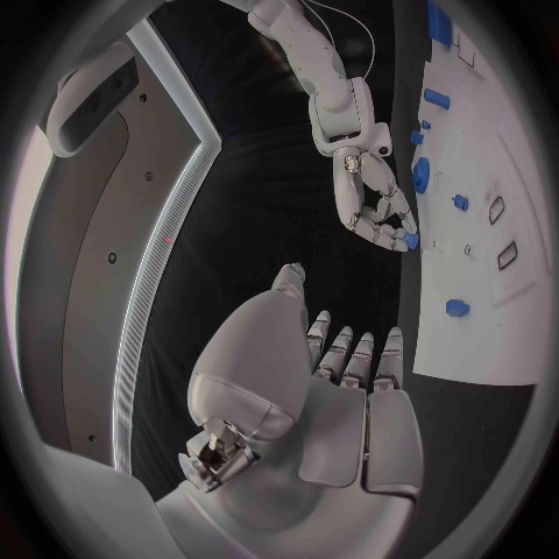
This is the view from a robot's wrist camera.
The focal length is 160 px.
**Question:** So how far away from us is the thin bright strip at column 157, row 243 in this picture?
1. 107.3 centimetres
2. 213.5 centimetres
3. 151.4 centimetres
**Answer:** 1

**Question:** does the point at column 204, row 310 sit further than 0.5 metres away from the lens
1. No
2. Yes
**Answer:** 2

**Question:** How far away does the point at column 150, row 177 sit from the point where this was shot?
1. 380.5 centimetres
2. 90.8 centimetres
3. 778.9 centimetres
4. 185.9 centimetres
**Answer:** 2

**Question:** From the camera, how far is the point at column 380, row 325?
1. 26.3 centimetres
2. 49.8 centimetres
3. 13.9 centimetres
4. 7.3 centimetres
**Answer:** 2

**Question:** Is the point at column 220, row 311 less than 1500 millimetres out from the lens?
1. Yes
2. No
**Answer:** 1

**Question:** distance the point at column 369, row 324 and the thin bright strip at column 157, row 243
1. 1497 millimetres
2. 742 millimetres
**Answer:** 1

